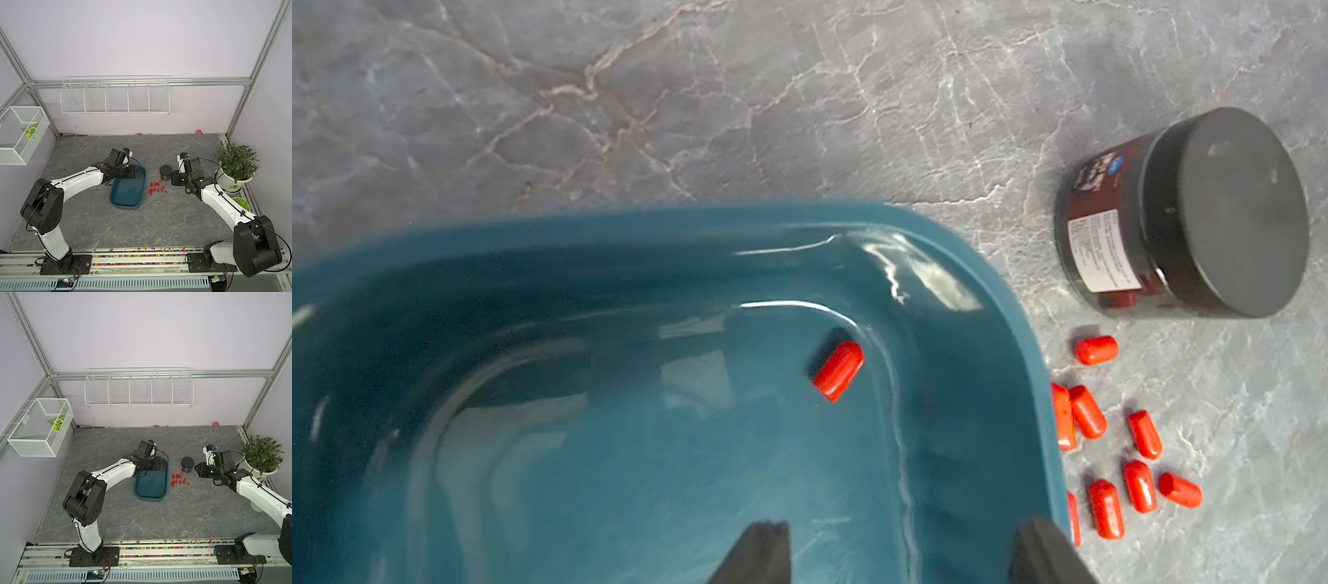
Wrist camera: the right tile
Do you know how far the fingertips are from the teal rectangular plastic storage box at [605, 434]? 9.8 cm
